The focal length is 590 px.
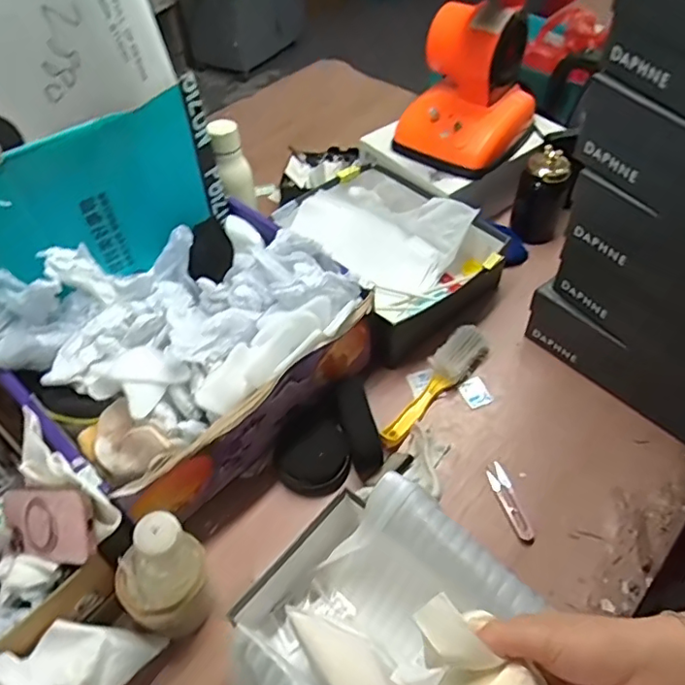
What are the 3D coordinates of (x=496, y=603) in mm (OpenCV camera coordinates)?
(145, 246, 556)

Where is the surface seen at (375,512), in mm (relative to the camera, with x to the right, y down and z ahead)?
(35, 179, 620)

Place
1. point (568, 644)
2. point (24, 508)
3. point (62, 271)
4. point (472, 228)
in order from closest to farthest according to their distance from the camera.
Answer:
point (568, 644) → point (24, 508) → point (62, 271) → point (472, 228)

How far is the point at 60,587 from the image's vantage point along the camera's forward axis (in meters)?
0.595

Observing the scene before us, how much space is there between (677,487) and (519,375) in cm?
23.2

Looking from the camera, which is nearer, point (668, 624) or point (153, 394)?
point (668, 624)

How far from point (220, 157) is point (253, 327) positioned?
11.55 inches

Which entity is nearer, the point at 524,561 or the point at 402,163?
the point at 524,561

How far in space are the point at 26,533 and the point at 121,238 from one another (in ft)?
1.187

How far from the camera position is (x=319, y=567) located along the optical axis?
2.140 ft

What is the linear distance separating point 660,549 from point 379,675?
14.23 inches

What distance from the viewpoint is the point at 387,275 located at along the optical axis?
3.313 ft

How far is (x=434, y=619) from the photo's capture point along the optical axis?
0.367 m

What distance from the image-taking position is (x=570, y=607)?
635 mm

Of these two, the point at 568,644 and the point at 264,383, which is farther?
the point at 264,383

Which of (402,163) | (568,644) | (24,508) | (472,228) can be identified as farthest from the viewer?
(402,163)

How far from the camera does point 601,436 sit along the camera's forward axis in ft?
2.490

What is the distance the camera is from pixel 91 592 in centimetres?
60.8

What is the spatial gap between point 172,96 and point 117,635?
23.39 inches

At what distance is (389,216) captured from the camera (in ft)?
3.040

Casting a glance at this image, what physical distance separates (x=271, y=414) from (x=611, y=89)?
51.0cm

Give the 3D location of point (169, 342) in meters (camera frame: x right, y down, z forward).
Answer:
(-0.198, 0.001, 0.673)

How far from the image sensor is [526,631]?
37.0 centimetres
